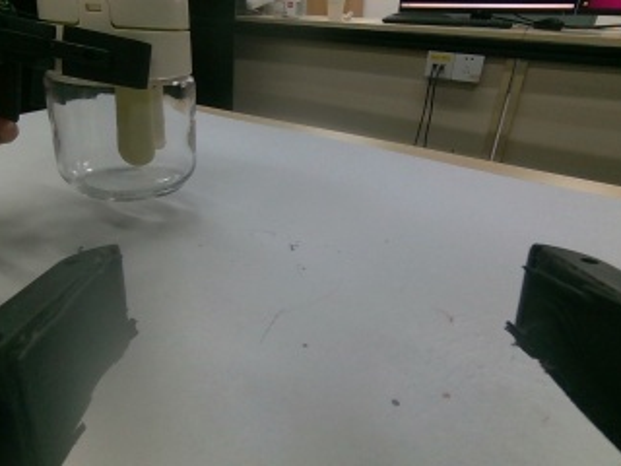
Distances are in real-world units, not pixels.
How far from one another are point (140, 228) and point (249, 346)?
0.136 metres

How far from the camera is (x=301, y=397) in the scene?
0.171 meters

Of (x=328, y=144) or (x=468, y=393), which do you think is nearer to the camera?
(x=468, y=393)

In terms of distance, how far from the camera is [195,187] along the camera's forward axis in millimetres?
345

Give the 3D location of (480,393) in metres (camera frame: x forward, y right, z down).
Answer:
(0.179, 0.070, 0.066)

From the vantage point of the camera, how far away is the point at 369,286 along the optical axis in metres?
0.239

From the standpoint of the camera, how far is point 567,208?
345 mm

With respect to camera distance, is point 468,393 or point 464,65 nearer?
point 468,393

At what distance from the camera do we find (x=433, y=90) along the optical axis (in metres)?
1.443

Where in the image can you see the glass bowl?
(119, 140)

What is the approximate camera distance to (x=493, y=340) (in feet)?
0.679

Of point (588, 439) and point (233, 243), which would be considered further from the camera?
point (233, 243)

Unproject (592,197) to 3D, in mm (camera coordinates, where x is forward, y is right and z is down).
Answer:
(370, 237, -30)

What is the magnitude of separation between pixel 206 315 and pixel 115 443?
0.242ft

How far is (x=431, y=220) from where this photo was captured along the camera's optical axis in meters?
0.314

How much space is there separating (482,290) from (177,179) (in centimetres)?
19.0

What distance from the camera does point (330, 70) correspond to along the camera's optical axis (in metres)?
1.551

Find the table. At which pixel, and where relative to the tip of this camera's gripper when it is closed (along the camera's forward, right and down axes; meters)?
(338, 241), offset (0.167, 0.017, -0.001)

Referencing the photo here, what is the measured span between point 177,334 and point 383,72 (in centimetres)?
144.9
